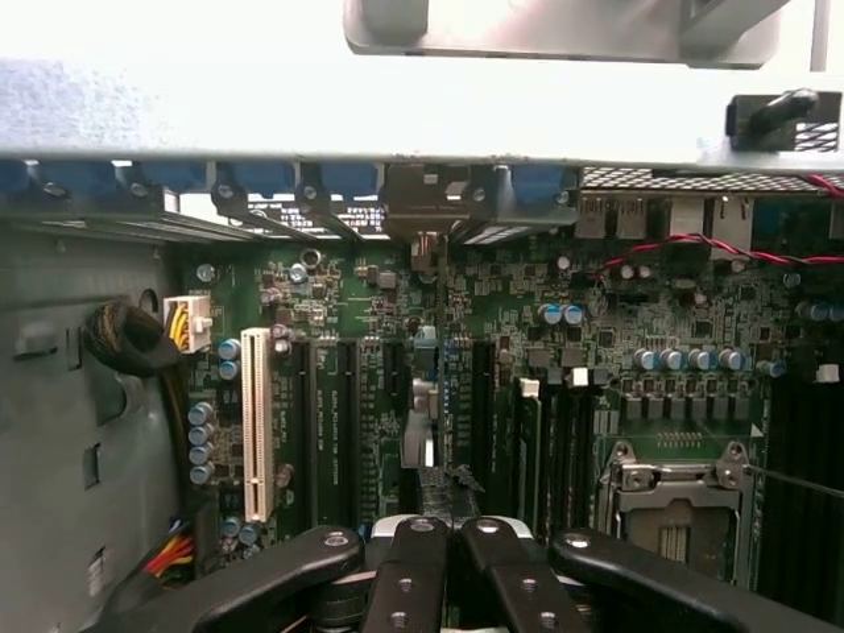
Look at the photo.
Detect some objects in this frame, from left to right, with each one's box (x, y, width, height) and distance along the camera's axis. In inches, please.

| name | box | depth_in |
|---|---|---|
| black cable bundle | [84, 301, 98, 77] | 6.9 |
| green motherboard | [182, 200, 662, 386] | 8.8 |
| blue capacitor | [187, 402, 28, 24] | 9.2 |
| blue capacitor | [187, 425, 27, 21] | 9.2 |
| blue capacitor | [189, 444, 23, 22] | 9.2 |
| blue capacitor | [190, 463, 24, 22] | 9.2 |
| blue capacitor | [218, 339, 22, 21] | 9.1 |
| blue capacitor | [218, 360, 22, 20] | 9.1 |
| blue capacitor | [220, 516, 23, 22] | 9.3 |
| blue capacitor | [239, 524, 21, 22] | 9.3 |
| white PCI slot | [241, 328, 33, 194] | 8.9 |
| black expansion slot | [291, 340, 28, 188] | 9.5 |
| black expansion slot | [336, 340, 27, 188] | 9.5 |
| black expansion slot | [469, 340, 27, 151] | 9.2 |
| blue capacitor | [560, 305, 23, 21] | 9.2 |
| blue capacitor | [633, 348, 24, 23] | 9.2 |
| blue capacitor | [688, 349, 24, 22] | 9.3 |
| blue capacitor | [756, 360, 30, 18] | 9.4 |
| blue capacitor | [797, 302, 32, 20] | 9.3 |
| blue capacitor | [828, 305, 16, 18] | 9.3 |

